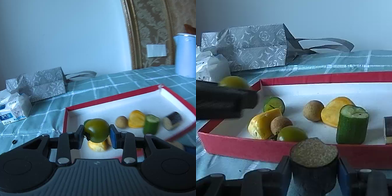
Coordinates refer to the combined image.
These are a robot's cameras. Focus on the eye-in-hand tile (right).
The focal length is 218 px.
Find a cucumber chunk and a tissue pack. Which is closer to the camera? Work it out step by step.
Cucumber chunk: pixel (352, 123), depth ≈ 22.9 cm
Tissue pack: pixel (201, 65), depth ≈ 48.6 cm
Depths: 22.9 < 48.6
Closer to the camera: cucumber chunk
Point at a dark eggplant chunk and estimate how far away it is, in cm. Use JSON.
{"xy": [314, 170], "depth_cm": 12.1}
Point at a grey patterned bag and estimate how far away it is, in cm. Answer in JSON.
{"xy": [252, 48], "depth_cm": 58.3}
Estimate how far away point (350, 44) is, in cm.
64.0
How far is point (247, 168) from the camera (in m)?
0.229
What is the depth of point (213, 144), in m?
0.246
